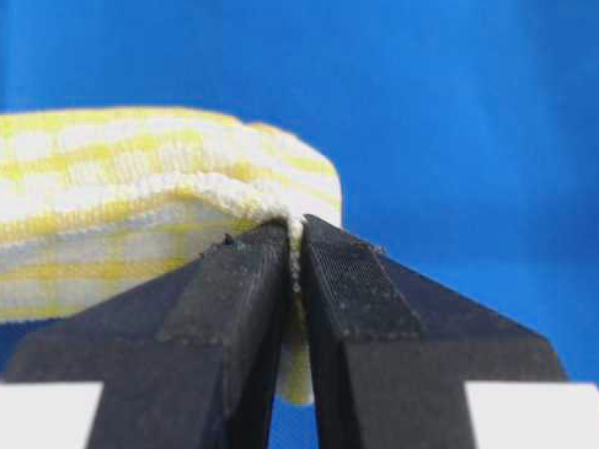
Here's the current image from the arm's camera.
Input: Camera distance of the surface at (x=223, y=38)?
Output: 10.5 inches.
Input: Need depth of the surface at (x=587, y=170) from the camera.
Output: 10.7 inches.
Input: What distance separates the surface at (x=384, y=42) from the camera?
Output: 11.0 inches.
Input: Straight-line distance, the surface at (x=384, y=42) to the surface at (x=256, y=53)?
Output: 1.9 inches.
Input: Could you check if the surface at (x=405, y=252) is closer to the camera than 20 inches? Write 1 for yes and 0 for no.
Output: 1
Input: Say whether the surface at (x=256, y=53) is located less than 4.9 inches from the camera that shot this. Write 1 for yes and 0 for no.
Output: 0
